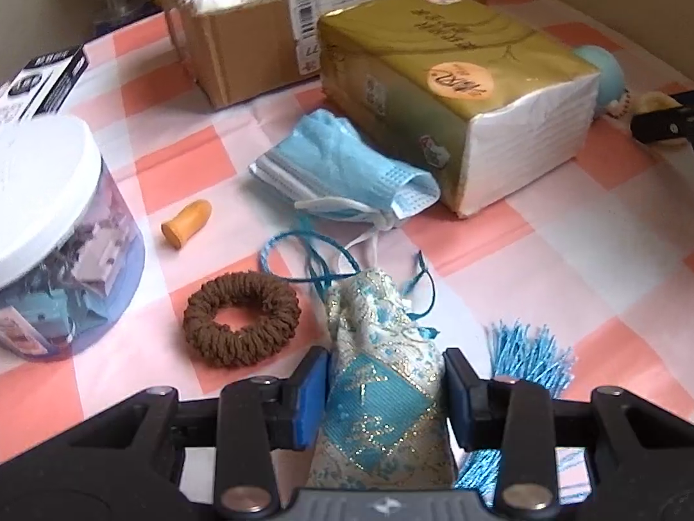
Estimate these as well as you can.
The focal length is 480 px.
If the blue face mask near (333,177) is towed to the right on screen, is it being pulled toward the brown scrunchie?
No
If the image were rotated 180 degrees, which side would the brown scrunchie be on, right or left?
Right
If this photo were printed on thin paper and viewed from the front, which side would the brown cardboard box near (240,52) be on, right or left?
Left
